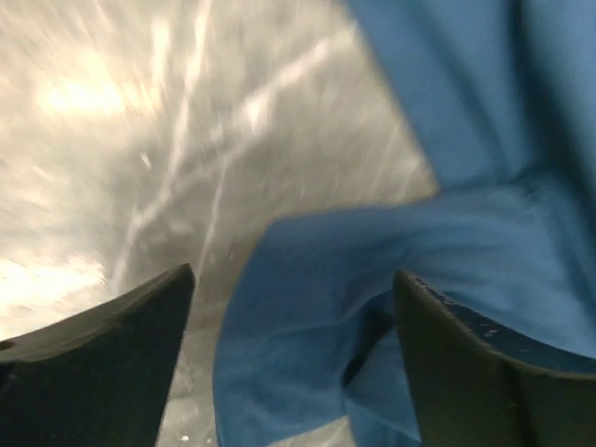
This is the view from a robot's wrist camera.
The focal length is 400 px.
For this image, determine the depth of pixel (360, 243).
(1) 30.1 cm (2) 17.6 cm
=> 2
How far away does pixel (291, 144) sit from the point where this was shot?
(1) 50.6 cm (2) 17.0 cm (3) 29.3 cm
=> 2
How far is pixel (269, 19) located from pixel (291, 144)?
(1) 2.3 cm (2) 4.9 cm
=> 2
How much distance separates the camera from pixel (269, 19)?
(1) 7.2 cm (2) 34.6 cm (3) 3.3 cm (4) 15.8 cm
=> 4
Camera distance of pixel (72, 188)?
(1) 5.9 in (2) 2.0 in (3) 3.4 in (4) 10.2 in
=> 1
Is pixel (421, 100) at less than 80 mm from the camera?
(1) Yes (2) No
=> 2
